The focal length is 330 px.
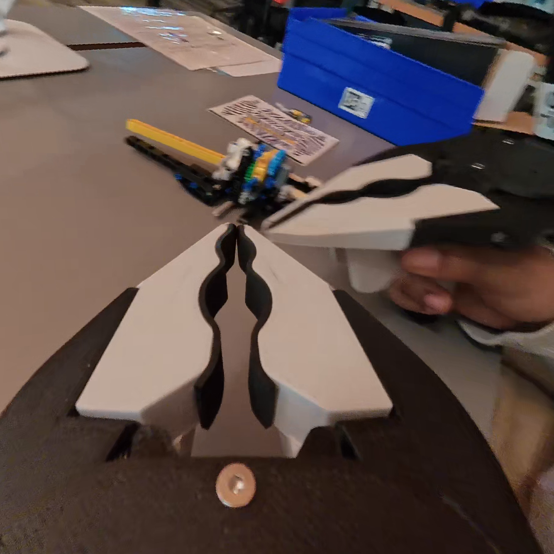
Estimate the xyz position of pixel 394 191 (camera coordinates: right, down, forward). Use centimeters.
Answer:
(6.1, -4.7, 18.5)

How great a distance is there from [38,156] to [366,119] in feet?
1.402

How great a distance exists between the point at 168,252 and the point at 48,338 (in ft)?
0.302

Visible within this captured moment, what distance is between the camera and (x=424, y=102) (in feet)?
1.458

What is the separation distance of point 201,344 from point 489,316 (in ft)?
0.683

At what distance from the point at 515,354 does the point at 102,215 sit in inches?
13.08

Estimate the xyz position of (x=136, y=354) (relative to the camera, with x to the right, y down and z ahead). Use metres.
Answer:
(-0.032, 0.017, 0.073)

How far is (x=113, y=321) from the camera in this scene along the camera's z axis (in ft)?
0.264

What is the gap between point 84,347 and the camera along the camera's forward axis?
0.074 metres

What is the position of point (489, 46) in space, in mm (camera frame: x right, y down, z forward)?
(255, -285, 425)

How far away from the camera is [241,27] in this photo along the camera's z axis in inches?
100.09

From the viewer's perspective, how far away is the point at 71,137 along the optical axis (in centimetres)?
28.2

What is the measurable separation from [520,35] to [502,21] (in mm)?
87

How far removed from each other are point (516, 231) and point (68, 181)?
0.288 m

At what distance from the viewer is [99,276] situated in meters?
0.201

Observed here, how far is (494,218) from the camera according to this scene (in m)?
0.155

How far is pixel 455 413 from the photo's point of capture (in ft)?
0.230

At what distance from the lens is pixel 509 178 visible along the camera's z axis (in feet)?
0.560
